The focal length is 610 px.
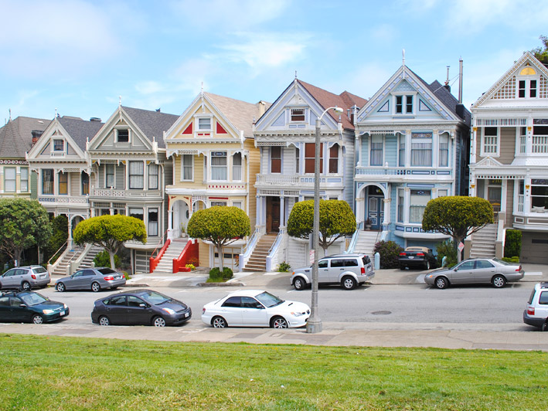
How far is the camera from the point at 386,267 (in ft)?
110

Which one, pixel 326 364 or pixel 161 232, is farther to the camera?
pixel 161 232

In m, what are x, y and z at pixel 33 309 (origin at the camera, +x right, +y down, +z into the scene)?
(-9.67, 4.18, 24.64)

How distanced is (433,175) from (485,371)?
2353cm

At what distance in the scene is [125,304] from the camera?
909 inches

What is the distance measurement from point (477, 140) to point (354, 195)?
776 centimetres

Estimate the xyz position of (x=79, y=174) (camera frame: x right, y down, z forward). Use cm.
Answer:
(-1480, -238, 4657)

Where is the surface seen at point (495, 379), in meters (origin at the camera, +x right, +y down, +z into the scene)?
(4.13, 3.26, 11.46)

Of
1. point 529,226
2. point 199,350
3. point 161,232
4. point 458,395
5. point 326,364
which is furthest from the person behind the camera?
point 161,232

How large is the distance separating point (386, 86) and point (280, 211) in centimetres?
1034

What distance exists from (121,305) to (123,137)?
23.0 meters

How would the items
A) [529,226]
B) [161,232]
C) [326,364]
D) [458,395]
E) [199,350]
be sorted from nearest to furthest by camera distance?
[458,395], [326,364], [199,350], [529,226], [161,232]

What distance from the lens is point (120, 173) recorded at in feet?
147

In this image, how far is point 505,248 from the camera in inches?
1274

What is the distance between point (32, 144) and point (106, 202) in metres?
11.4

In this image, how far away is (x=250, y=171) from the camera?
4043cm

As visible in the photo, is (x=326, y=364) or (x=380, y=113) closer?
(x=326, y=364)

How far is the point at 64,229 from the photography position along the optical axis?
4594cm

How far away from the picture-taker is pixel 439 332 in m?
18.4

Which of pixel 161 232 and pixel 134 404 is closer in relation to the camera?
pixel 134 404

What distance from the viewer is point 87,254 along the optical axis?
43506mm

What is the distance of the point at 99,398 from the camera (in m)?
11.0

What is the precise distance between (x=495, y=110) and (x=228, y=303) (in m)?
19.9
